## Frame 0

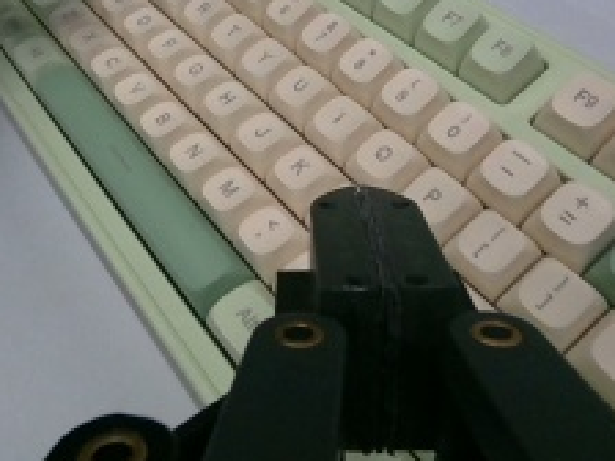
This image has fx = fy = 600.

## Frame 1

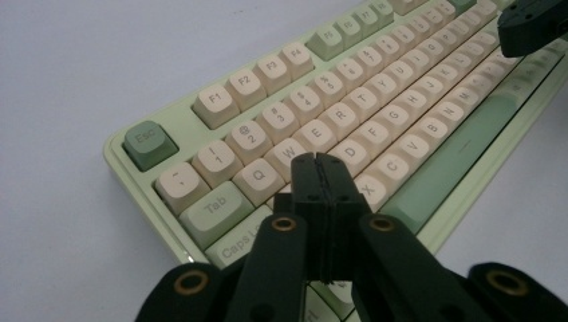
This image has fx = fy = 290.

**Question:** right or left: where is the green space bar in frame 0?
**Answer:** left

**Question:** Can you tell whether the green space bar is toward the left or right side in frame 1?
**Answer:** right

